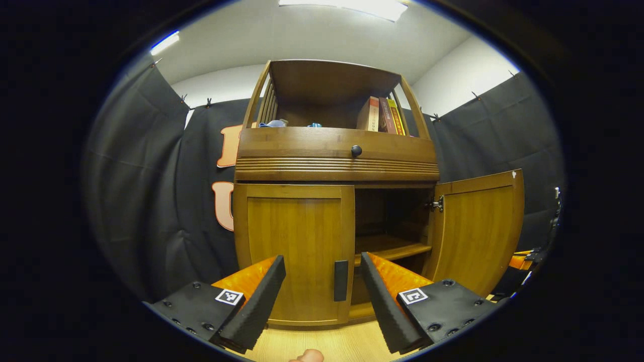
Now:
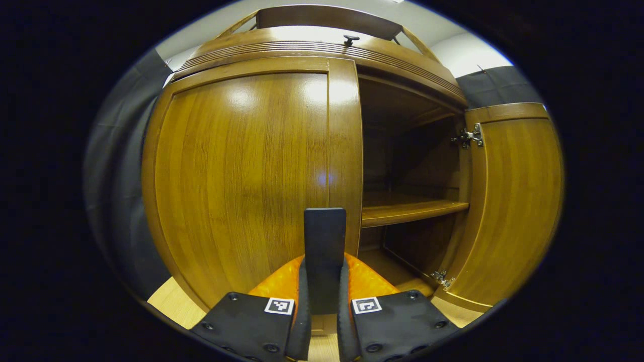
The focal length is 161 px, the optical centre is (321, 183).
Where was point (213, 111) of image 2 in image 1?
[282, 214]
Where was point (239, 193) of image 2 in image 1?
[302, 254]
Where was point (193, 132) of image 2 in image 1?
[271, 224]
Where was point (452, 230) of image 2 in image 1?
[423, 262]
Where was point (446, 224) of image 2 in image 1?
[421, 258]
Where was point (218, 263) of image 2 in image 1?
[285, 286]
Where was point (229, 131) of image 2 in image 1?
[295, 227]
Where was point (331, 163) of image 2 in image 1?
[344, 241]
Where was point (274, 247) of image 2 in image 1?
[317, 276]
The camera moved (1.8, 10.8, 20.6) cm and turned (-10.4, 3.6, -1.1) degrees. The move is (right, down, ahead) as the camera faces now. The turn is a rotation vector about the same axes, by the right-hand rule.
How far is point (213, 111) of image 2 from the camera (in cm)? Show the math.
Same point in image 1: (282, 214)
Lens distortion: too large to triangulate
Estimated depth ≈ 13.9 cm
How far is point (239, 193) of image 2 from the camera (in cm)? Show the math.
Same point in image 1: (302, 254)
Lens distortion: too large to triangulate
Estimated depth ≈ 15.3 cm
